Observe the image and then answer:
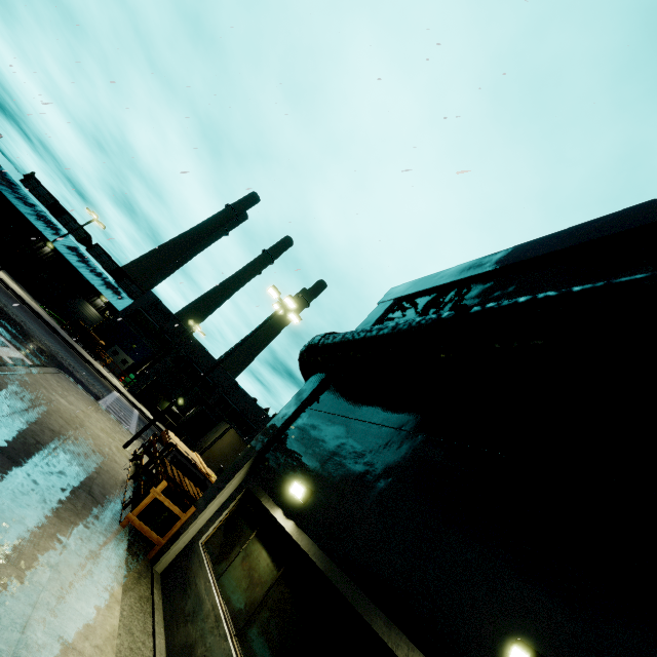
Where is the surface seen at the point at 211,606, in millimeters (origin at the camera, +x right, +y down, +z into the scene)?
(-1956, 4662, 5516)

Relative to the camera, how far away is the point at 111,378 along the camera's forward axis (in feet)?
108

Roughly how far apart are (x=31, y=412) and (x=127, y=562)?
5.02 m

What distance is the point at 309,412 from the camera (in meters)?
9.23

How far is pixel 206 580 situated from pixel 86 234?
58837 millimetres

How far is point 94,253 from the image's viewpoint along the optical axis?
50.2 m

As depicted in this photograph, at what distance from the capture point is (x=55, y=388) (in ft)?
42.1

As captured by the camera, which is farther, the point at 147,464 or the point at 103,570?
the point at 147,464

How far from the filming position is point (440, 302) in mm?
9391

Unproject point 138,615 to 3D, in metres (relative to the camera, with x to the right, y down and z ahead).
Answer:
(-3.30, 4.97, 5.69)

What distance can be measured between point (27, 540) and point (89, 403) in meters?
12.7

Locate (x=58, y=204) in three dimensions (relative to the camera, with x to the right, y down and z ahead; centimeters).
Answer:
(-4001, -1830, 4859)

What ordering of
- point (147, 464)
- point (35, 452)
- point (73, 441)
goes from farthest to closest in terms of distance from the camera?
point (147, 464) > point (73, 441) > point (35, 452)

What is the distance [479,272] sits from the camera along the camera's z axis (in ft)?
28.7

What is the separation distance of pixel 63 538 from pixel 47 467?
7.57ft

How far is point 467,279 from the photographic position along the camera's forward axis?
9125mm

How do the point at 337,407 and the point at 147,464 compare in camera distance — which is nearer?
the point at 337,407

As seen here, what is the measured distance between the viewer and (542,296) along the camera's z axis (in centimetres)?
427

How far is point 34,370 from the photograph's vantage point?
12398 millimetres

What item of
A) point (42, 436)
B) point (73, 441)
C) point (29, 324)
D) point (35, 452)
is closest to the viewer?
point (35, 452)

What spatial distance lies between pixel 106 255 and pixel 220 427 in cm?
4378

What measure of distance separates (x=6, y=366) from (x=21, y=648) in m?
9.77

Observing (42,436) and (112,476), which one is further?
(112,476)
